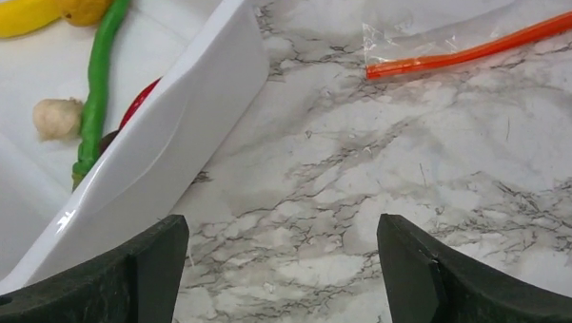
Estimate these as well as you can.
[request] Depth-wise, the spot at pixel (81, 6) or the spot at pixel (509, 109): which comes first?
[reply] spot at pixel (509, 109)
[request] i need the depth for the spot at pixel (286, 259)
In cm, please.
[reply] 36.4
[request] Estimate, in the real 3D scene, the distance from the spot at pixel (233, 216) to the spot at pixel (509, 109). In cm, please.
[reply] 26.5
